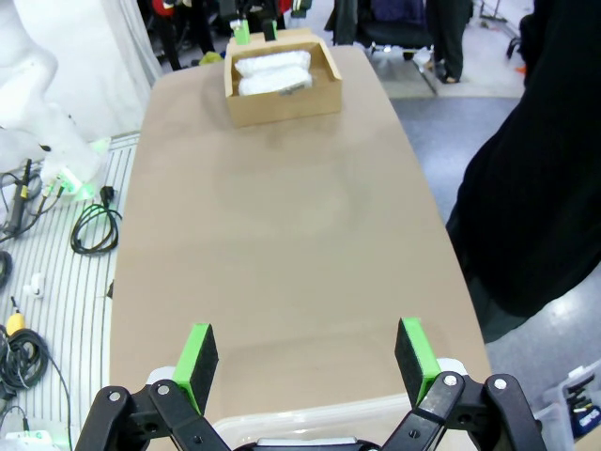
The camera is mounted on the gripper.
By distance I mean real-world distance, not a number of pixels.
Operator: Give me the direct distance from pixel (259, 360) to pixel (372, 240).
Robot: Approx. 10.5 inches
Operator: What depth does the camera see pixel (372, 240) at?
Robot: Approx. 22.2 inches
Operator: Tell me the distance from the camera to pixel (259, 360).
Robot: Approx. 18.7 inches
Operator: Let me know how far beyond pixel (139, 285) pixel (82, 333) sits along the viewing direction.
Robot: Approx. 3.6 inches
